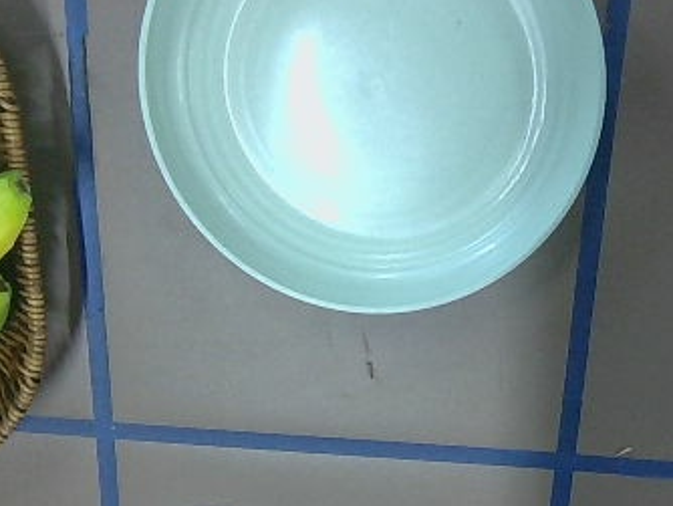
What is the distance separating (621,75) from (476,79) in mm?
64

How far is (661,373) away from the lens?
444 millimetres

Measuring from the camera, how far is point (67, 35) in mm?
442

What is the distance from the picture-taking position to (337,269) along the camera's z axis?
0.43m

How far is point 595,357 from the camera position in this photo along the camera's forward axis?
447 mm

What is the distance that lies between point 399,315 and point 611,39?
0.526ft

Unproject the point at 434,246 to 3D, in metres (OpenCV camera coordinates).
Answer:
(0.044, -0.003, 0.428)

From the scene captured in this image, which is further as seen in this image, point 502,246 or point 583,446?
point 583,446

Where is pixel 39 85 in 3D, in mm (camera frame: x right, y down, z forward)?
(-133, -75, 450)

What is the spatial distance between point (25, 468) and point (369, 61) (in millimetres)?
282

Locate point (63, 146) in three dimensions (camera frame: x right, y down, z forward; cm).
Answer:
(-12.5, -4.9, 45.7)

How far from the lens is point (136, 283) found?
0.47m

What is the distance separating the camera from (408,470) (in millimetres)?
480

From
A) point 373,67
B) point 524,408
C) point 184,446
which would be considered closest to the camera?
point 373,67

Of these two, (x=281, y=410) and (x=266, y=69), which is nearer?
(x=266, y=69)

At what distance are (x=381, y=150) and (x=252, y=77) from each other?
2.52 inches

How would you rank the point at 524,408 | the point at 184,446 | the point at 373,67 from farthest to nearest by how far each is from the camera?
the point at 184,446, the point at 524,408, the point at 373,67

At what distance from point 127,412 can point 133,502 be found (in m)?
0.05

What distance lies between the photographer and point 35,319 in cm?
44.9

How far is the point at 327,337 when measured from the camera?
1.525 feet

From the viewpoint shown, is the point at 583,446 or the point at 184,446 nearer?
the point at 583,446

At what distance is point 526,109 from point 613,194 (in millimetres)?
58

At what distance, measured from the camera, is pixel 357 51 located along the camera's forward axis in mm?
415
